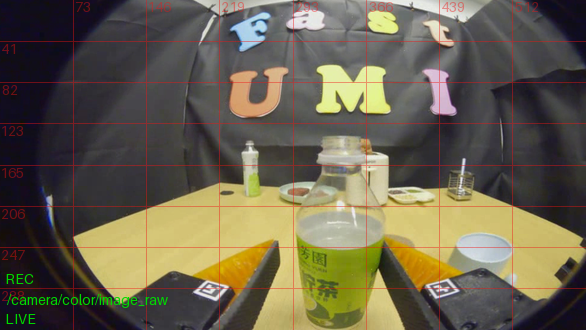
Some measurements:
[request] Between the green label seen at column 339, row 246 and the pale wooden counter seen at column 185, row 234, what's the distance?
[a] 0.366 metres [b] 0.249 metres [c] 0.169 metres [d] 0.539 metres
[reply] a
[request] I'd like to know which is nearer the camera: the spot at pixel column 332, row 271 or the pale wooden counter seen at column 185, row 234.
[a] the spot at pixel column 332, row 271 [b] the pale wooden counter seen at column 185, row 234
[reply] a
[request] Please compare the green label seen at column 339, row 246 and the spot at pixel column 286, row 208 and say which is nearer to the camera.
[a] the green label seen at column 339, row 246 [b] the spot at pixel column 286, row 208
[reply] a
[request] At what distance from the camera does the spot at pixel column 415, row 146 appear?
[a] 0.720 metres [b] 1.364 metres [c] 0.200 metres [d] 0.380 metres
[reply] a
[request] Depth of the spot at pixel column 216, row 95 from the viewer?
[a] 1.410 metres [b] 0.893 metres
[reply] b
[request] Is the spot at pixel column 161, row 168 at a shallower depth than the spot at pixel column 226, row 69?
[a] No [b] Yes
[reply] b
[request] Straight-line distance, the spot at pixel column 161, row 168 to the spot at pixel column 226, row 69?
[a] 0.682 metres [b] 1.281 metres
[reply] a
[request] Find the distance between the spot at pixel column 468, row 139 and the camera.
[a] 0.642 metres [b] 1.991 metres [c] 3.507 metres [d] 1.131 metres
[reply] a
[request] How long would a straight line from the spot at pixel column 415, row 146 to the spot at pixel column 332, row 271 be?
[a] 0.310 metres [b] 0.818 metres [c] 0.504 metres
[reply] b
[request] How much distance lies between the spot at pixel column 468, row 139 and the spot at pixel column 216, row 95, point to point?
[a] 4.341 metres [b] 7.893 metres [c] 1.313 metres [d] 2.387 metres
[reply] c
